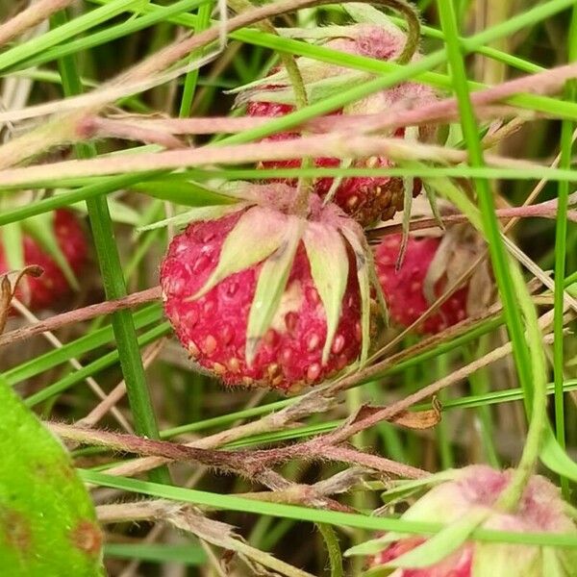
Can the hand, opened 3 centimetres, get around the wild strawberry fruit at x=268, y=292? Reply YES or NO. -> YES
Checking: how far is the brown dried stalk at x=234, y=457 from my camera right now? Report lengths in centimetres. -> That's 11.2 centimetres.
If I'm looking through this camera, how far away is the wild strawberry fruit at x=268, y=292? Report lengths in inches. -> Somewhere near 4.1 inches.
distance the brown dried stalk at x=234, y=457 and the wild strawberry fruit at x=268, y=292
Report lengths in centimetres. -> About 1.4 centimetres, straight-line.
